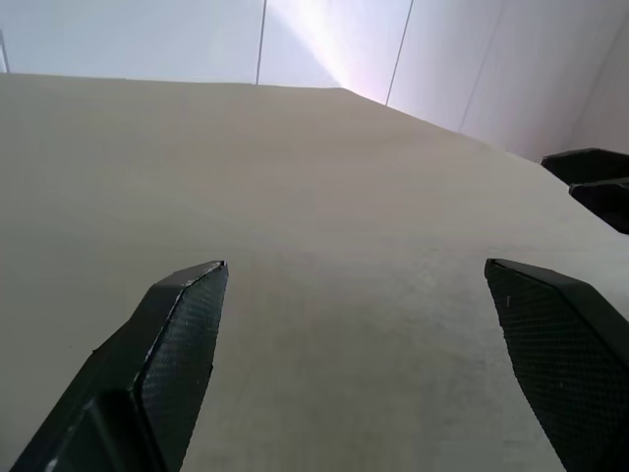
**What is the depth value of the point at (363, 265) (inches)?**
10.4

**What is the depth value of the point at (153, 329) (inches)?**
2.6

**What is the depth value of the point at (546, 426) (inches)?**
3.0

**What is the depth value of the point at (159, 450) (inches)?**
2.5

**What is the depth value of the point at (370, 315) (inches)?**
8.7

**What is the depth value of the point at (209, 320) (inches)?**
3.5

